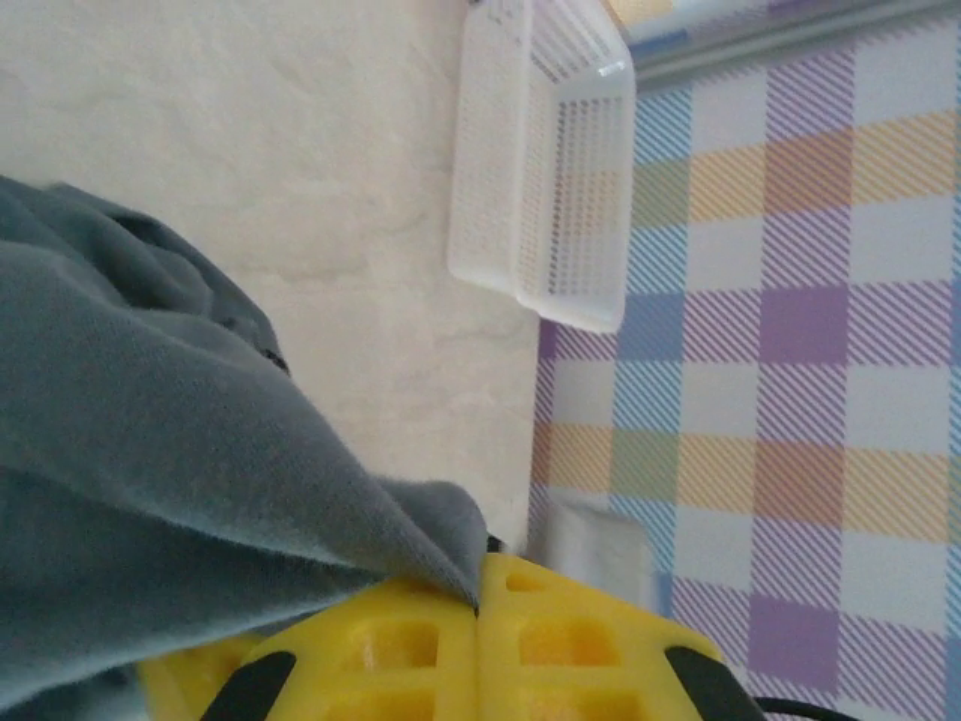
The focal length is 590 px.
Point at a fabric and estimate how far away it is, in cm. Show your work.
Pixel: (766, 413)
Opposite edges: (746, 72), (746, 681)
Size in pixels = 681 − 72 = 609 px
Physical size ≈ 71.5 cm
Distance = focal length × physical size / size in pixels = 590 × 71.5 / 609 = 69.3 cm
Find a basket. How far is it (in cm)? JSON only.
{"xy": [545, 113], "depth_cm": 74.5}
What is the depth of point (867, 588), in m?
0.605
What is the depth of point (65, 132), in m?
0.319
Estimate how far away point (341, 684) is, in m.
0.058
